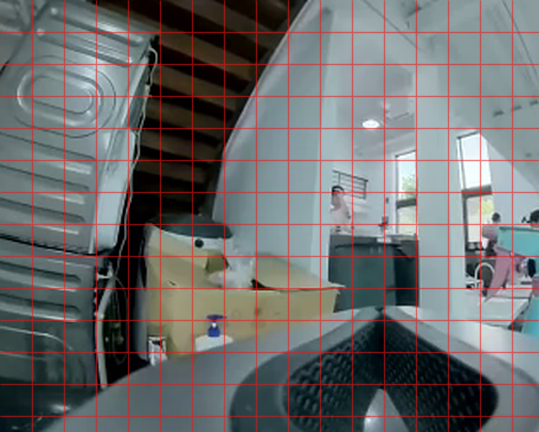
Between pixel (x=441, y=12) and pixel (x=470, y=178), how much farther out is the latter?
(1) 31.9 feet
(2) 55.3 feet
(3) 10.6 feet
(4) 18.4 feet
3
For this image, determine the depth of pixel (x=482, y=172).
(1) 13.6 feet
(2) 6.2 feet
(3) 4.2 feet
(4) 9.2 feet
1
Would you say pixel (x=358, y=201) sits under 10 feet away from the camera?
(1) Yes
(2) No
2
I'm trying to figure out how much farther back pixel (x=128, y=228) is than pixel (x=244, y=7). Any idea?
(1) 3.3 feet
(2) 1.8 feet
1
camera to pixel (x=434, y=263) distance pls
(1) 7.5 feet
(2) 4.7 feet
2
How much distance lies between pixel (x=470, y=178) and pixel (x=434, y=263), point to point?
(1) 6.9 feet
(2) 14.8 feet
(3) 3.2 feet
2
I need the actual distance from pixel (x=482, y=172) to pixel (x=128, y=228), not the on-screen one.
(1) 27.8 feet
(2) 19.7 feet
2
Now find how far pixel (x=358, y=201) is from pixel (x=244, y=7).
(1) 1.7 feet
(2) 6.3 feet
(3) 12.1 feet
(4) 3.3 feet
3
